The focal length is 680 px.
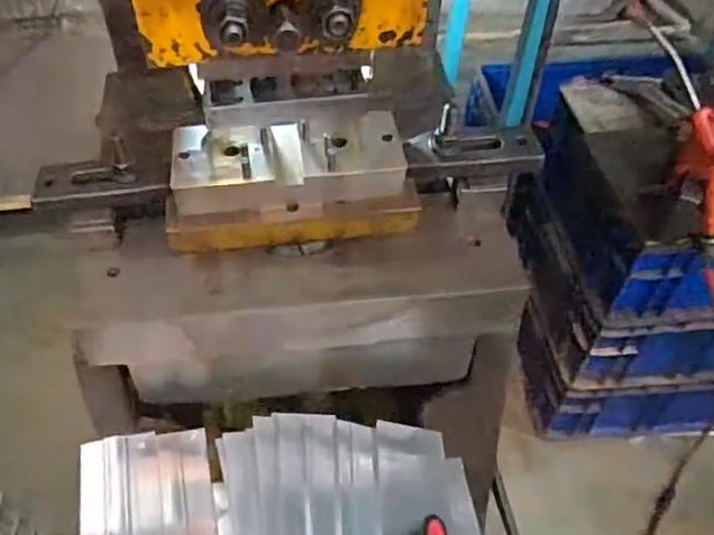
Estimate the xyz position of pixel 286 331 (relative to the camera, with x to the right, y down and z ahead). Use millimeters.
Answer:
(-56, 50, 532)

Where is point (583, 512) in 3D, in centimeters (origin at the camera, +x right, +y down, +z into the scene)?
(31.7, 34.7, 102.8)

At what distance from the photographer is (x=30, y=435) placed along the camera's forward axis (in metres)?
1.239

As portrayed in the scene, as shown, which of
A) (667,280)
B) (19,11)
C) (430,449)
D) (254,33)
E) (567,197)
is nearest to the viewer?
(254,33)

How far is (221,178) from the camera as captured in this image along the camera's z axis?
1.762ft

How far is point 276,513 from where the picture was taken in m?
0.542

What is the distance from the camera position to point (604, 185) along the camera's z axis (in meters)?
0.905

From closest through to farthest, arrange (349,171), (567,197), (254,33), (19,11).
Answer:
(254,33), (349,171), (567,197), (19,11)

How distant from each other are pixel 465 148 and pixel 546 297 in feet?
1.870

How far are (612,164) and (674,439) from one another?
1.828ft

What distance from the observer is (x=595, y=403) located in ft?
3.774

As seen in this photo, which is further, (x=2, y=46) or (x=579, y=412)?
(x=2, y=46)

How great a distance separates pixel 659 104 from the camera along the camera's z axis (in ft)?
3.182

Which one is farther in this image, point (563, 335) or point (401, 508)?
point (563, 335)

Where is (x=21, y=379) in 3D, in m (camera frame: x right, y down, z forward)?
(-0.643, 0.216, 1.260)

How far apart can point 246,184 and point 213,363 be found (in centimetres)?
17.5

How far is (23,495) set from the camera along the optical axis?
3.901ft

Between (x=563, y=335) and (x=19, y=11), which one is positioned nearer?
(x=563, y=335)

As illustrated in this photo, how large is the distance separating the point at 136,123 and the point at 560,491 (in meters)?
0.800

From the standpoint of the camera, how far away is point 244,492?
561mm

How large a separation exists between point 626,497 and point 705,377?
0.217 m

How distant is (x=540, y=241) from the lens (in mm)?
1077

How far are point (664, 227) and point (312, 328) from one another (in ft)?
1.532
